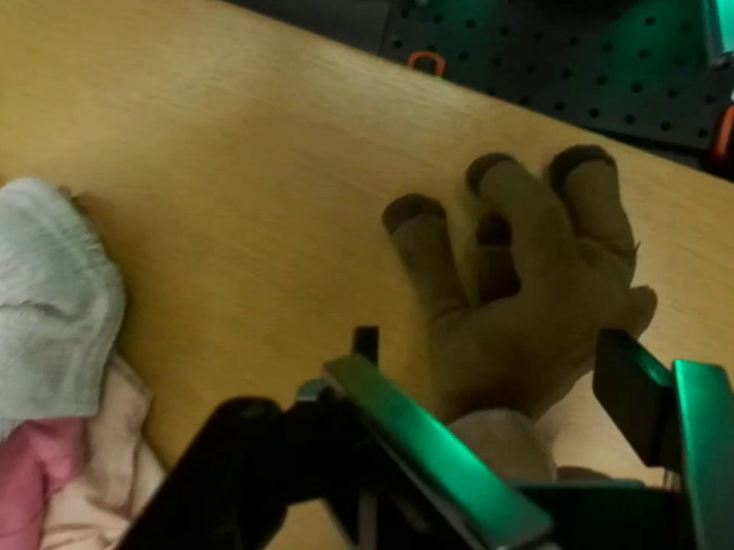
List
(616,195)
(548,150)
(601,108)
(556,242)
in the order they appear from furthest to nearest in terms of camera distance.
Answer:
(601,108) → (548,150) → (616,195) → (556,242)

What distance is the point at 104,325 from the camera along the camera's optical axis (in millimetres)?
296

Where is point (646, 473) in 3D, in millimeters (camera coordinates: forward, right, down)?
(287, 146, 104)

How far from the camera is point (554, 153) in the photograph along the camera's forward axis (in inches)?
12.16

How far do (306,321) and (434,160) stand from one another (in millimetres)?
116

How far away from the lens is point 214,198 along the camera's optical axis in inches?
13.05

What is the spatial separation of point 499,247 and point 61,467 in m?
0.241

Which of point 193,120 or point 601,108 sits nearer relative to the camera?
point 193,120

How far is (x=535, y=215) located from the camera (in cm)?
25.3

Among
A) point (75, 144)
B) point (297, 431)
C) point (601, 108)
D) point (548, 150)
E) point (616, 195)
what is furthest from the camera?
point (601, 108)

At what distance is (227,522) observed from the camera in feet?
0.265

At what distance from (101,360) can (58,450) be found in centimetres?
4.8

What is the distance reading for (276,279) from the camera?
12.69 inches

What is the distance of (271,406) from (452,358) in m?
0.156

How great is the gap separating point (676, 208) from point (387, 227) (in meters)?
0.157

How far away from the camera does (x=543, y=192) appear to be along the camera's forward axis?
0.854ft

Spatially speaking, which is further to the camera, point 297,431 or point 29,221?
point 29,221

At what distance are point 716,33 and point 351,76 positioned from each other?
27.1 centimetres

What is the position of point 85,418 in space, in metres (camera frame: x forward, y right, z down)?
(0.293, -0.144, 0.074)

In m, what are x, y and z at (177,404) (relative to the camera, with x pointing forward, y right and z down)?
(0.323, -0.107, 0.074)

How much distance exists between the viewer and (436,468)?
8.6 centimetres

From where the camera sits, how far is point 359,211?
0.320m

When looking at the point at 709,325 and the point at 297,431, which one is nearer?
the point at 297,431
